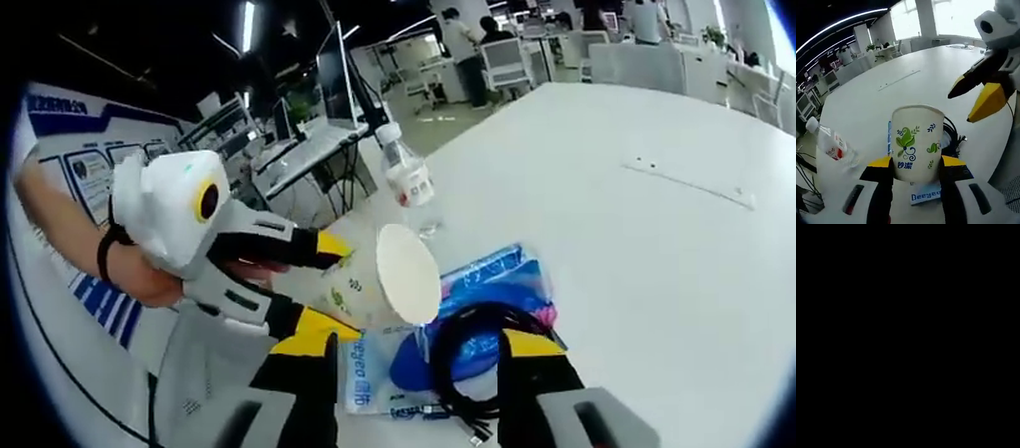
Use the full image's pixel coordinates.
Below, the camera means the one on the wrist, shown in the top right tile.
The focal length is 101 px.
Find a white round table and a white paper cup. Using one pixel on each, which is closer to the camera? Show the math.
White round table: at (904, 90), depth ≈ 44.7 cm
White paper cup: at (917, 142), depth ≈ 9.5 cm
Compare the depths: 9.5 < 44.7
Answer: white paper cup
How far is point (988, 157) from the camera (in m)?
0.182
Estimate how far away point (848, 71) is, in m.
0.851
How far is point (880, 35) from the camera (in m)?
4.056
